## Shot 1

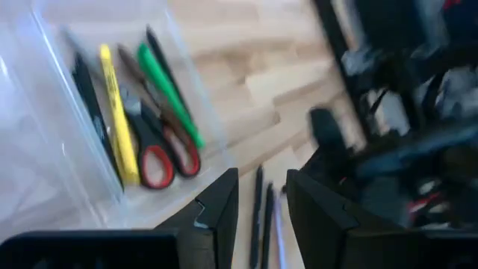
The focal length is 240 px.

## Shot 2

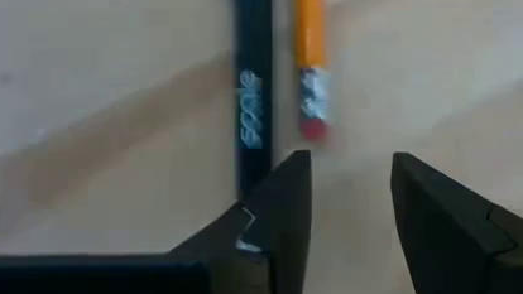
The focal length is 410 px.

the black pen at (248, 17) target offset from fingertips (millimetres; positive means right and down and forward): (-28, -39, 12)
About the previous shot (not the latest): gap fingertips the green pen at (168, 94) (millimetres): 205
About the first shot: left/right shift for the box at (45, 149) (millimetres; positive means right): -181
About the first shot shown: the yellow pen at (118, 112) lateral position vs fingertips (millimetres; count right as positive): -133
